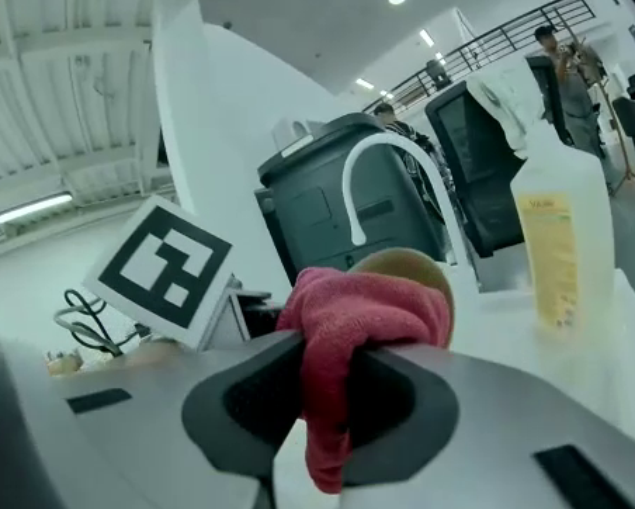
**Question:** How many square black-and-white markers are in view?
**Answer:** One

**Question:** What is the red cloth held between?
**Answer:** The gripper's two jaws

**Question:** Judging from the image, how far is the spot at pixel column 365, row 104 from the red cloth near column 363, row 310 in cm?
**Answer:** 624.7 centimeters

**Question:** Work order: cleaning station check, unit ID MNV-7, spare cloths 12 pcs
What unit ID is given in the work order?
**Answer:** The unit ID is MNV-7.

**Question:** i need the depth for the spot at pixel column 214, row 146
Use cm.
**Answer:** 74.4 centimeters

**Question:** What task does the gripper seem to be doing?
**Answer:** Cleaning or wiping with a cloth

**Question:** How far off is the red cloth near column 363, row 310 from whoever took this picture in cm?
**Answer:** 9.3 centimeters

